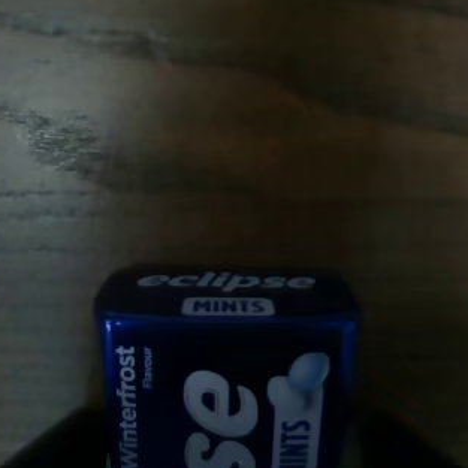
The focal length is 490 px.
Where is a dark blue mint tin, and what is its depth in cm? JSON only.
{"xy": [229, 340], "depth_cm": 6.7}
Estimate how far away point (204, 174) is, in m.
0.085
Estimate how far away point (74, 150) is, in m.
0.084
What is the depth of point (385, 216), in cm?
8.7
